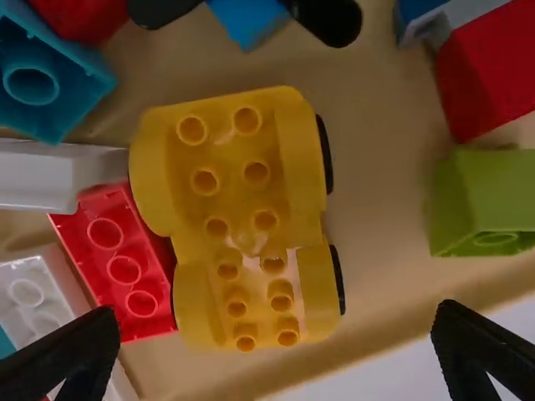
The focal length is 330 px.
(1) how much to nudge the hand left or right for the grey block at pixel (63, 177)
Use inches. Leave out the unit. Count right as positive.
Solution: -2.3
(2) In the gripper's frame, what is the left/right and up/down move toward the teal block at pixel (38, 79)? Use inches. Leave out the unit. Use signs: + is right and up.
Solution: [-2.8, 2.5]
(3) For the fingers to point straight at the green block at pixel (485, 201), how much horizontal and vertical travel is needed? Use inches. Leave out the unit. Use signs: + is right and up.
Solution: [2.6, 1.1]
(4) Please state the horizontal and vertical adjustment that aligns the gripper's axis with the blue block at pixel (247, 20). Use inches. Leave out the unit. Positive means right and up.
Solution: [-0.3, 3.1]
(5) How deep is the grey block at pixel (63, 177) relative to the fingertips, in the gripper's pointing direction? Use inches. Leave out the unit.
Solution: 0.4
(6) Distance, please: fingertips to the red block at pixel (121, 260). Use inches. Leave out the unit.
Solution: 2.7
